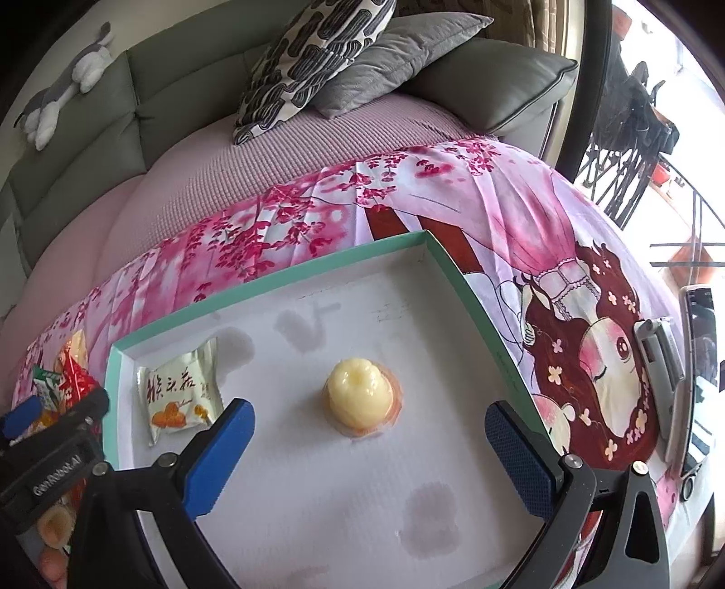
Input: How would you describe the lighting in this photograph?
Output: Bright natural daylight
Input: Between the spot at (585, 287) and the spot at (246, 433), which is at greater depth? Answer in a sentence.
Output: That's the spot at (585, 287).
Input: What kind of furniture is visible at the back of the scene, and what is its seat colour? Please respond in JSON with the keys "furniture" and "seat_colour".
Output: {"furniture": "sofa", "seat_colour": "pink"}
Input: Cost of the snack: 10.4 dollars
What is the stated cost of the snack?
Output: The stated cost of the snack is 10.4 dollars.
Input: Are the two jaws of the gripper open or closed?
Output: Open
